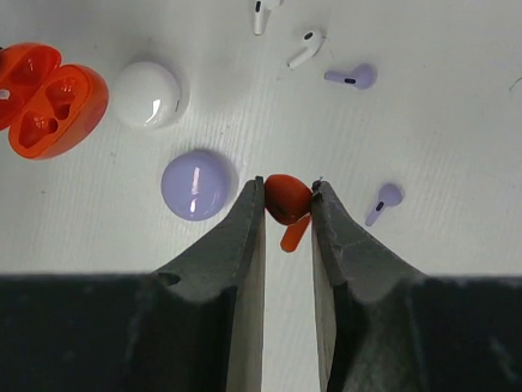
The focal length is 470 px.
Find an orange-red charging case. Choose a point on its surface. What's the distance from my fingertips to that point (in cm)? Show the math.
Where the fingertips would meet: pixel (291, 190), depth ≈ 14.9 cm
Orange-red charging case: pixel (50, 104), depth ≈ 19.9 cm
Ahead = object depth - fingertip depth = 19.9 - 14.9 = 5.0 cm
Right of the fingertips ≈ -10.3 cm
Down from the fingertips ≈ -3.1 cm
Straight-line distance = √(ahead² + right² + down²) = √(5.0² + (-10.3)² + (-3.1)²) = 11.9 cm
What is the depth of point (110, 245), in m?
0.36
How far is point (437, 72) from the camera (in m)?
0.32
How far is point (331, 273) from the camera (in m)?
0.08
